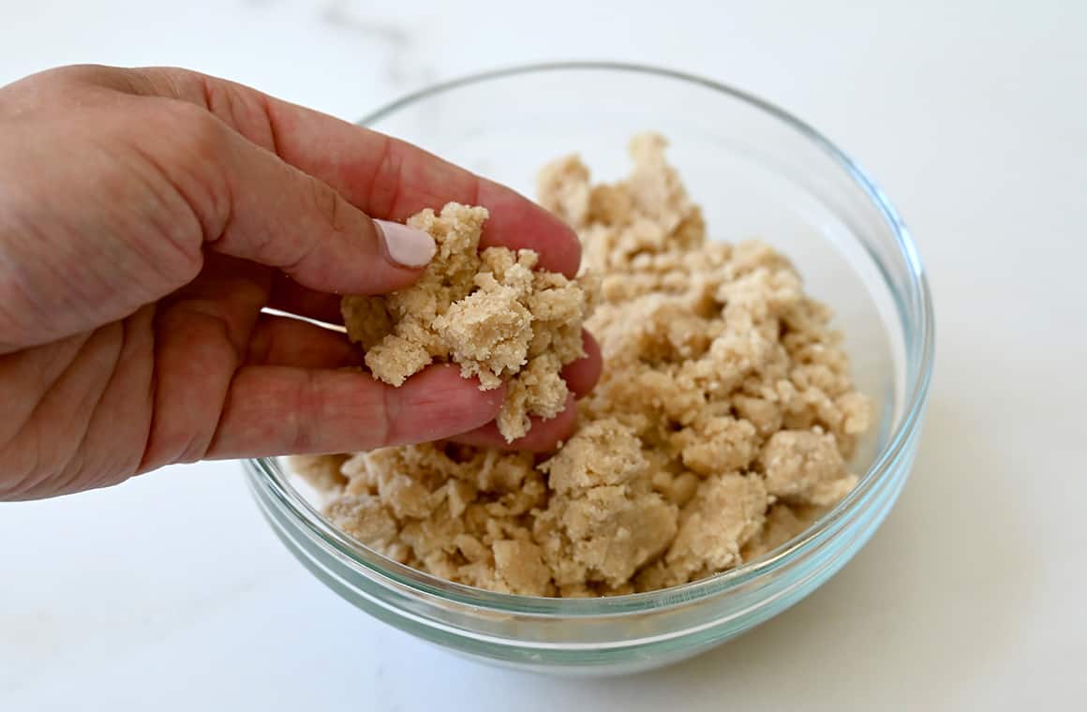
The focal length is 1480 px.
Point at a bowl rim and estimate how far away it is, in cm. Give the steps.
Pixel: (711, 583)
Endpoints: (385, 583), (907, 229)
Apparent size = √((907 - 385)² + (583 - 229)²) = 631 px
Actual size ≈ 16.8 cm
Distance from the camera = focal length · actual size / apparent size = 1480 · 16.8 / 631 = 39.4 cm
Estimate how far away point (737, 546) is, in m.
0.414
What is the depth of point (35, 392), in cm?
35.9
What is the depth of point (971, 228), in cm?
53.3
